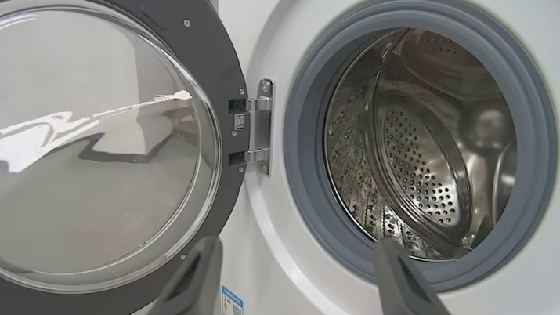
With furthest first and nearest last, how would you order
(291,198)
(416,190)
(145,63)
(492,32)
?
(416,190), (291,198), (145,63), (492,32)

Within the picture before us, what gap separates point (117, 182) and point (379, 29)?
0.35 meters

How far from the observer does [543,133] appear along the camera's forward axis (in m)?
0.34

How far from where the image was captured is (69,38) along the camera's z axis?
16.23 inches

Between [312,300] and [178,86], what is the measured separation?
0.35 metres

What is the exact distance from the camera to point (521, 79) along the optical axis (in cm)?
34.8

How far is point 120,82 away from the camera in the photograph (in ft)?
1.46

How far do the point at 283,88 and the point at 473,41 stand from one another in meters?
0.26

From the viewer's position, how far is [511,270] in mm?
373

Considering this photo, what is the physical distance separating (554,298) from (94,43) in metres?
0.53

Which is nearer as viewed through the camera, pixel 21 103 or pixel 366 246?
pixel 21 103

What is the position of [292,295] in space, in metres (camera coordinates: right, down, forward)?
(0.019, 0.219, 0.587)

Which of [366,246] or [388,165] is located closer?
[366,246]

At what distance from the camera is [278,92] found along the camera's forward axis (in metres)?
0.57

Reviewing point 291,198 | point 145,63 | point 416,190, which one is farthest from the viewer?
point 416,190

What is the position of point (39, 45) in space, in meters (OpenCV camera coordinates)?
(-0.237, -0.110, 0.398)

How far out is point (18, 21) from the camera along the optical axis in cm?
38.6

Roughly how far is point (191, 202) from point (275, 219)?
0.15 m

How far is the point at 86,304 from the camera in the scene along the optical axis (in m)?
0.46

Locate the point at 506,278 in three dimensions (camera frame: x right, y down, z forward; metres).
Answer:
(0.234, 0.124, 0.377)

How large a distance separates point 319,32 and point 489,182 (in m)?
0.46

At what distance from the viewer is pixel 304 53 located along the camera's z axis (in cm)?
52.6
